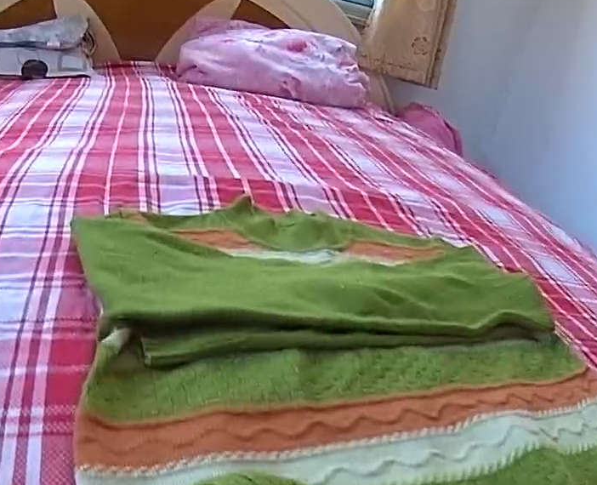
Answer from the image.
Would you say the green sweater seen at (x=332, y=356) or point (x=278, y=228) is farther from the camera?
point (x=278, y=228)

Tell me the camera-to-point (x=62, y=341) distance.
approx. 30.8 cm

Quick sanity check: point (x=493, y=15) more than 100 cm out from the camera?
yep

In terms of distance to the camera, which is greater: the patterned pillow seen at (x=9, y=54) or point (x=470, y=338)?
the patterned pillow seen at (x=9, y=54)

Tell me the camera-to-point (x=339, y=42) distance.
approx. 161.2 cm

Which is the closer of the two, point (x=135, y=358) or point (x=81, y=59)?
point (x=135, y=358)

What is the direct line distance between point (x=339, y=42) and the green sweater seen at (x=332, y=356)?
approx. 148.3 cm

